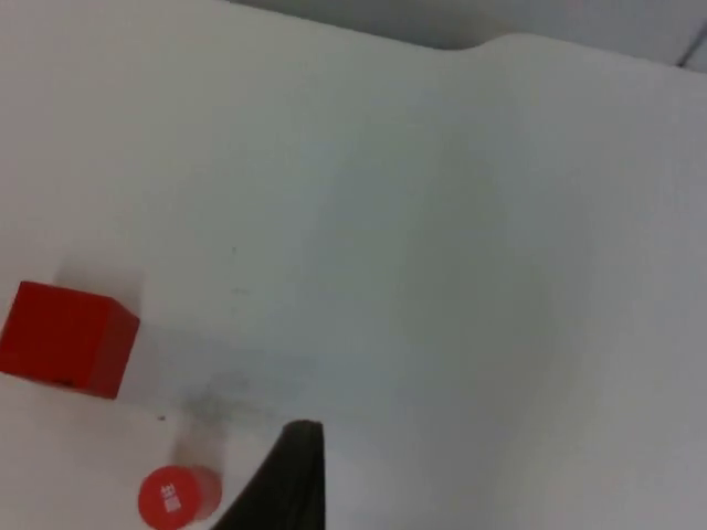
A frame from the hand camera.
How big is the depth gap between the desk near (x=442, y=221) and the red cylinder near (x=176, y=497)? about 4.5 inches
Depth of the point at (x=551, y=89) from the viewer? about 18.1 inches
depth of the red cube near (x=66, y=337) about 13.6 inches
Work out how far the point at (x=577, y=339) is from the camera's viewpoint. about 15.8 inches
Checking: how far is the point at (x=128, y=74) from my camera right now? about 18.0 inches
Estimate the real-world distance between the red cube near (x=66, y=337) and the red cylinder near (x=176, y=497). about 4.0 inches
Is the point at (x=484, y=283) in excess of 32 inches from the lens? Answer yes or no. no
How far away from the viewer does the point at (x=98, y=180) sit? about 16.9 inches
